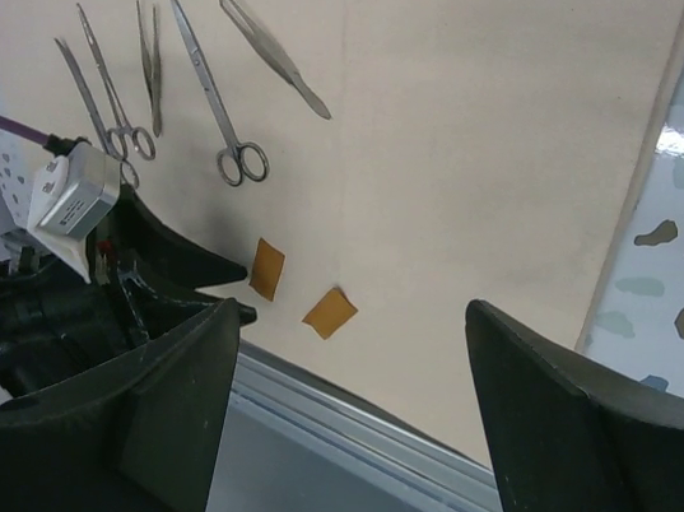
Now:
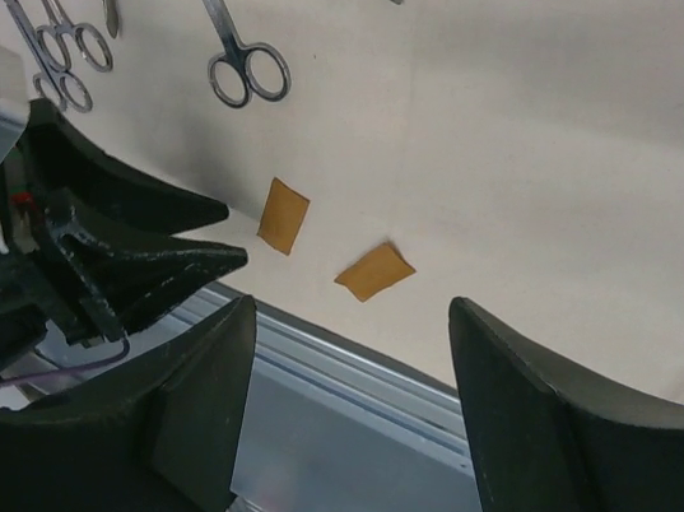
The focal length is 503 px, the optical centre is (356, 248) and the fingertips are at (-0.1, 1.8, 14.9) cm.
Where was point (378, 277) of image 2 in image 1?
[333, 317]
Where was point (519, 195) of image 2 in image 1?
[418, 246]
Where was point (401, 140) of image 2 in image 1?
[340, 208]
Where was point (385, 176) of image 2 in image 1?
[331, 235]
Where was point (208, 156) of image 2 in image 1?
[216, 222]
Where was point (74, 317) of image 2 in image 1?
[123, 339]
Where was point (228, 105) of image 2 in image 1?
[229, 184]
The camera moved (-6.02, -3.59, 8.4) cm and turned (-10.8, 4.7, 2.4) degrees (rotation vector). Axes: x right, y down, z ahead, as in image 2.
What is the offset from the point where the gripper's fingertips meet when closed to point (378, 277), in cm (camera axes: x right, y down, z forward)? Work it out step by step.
In image 1: (333, 317)
Lens distortion: small
With the camera's turn undone = (333, 317) rotated by (10.8, -4.7, -2.4) degrees = (293, 224)
Shift in x = 293 − 378 = -85 px
Pixels from centre = 293 − 356 = -63 px
Depth = (focal length × move right − pixels from centre × move ahead) ÷ shift = (503 × (-6.02) − (-63) × 8.4) ÷ (-85) = (-3028.06 − (-529.2)) ÷ (-85) = -2498.86 ÷ (-85) = 29.4 cm
Right of the camera = (x − centre x) × depth ÷ focal length = (378 − 356) × 29.4 ÷ 503 = 1.3 cm
Down from the camera = (y − centre y) × depth ÷ focal length = (277 − 248) × 29.4 ÷ 503 = 1.7 cm
From the fingertips = (right, down, depth) − fingertips = (1.3, 1.7, 29.4) − (-0.1, 1.8, 14.9) = (1.4, -0.1, 14.5) cm
Between the fingers? no
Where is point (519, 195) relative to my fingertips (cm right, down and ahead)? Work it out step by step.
In image 1: (418, 246)
Lens distortion: small
With the camera's turn undone = (418, 246) rotated by (10.8, -4.7, -2.4) degrees = (375, 149)
Shift in x = 375 − 519 = -144 px
Pixels from centre = 375 − 356 = 19 px
Depth = (focal length × move right − pixels from centre × move ahead) ÷ shift = (503 × (-6.02) − 19 × 8.4) ÷ (-144) = (-3028.06 − 159.6) ÷ (-144) = -3187.66 ÷ (-144) = 22.1 cm
Right of the camera = (x − centre x) × depth ÷ focal length = (519 − 356) × 22.1 ÷ 503 = 7.2 cm
Down from the camera = (y − centre y) × depth ÷ focal length = (195 − 248) × 22.1 ÷ 503 = -2.3 cm
From the fingertips = (right, down, depth) − fingertips = (7.2, -2.3, 22.1) − (-0.1, 1.8, 14.9) = (7.3, -4.1, 7.2) cm
Between the fingers? no
